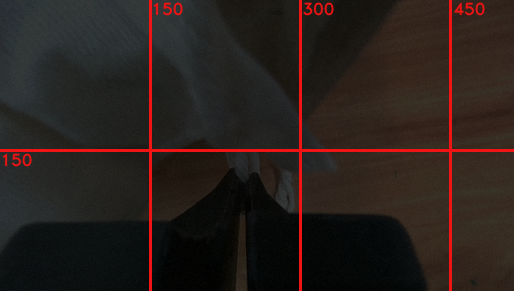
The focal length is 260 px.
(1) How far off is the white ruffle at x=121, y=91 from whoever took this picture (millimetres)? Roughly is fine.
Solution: Its depth is about 72 mm.
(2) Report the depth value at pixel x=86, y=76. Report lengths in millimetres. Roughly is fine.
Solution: The depth is 66 mm.
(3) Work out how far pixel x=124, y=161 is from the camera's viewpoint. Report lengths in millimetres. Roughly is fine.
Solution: It's about 102 mm away.
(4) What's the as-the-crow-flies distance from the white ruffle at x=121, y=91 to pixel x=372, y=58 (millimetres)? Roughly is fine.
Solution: Roughly 177 mm in a straight line.
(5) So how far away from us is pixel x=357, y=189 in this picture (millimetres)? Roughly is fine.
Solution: I'd say 174 mm.
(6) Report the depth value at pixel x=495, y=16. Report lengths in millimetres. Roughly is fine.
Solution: About 196 mm.
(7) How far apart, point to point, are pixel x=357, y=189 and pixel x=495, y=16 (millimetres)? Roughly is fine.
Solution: I'd say 172 mm.
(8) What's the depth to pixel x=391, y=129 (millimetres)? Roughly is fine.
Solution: Maybe 181 mm.
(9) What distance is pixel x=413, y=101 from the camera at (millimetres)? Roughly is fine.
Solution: I'd estimate 184 mm.
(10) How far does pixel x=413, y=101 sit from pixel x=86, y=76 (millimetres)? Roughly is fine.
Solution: Somewhere around 197 mm.
